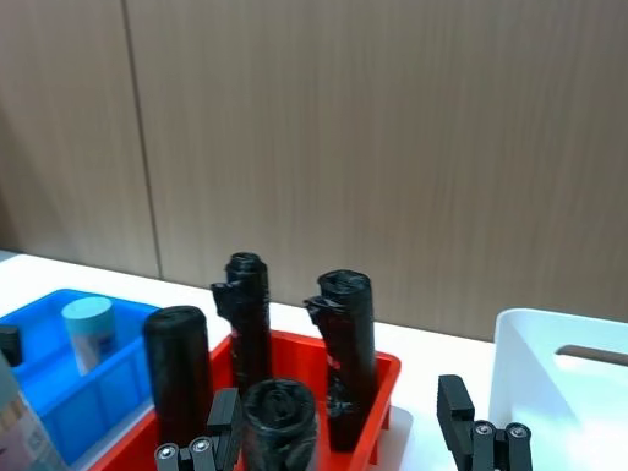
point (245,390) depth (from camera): 47.1 cm
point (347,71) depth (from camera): 56.5 cm
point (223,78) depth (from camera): 62.8 cm
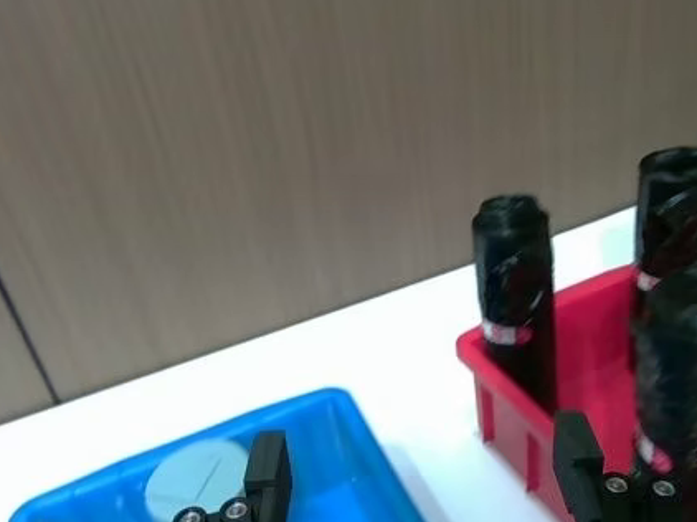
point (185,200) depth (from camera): 49.2 cm
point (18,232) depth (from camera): 46.1 cm
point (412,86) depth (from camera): 51.7 cm
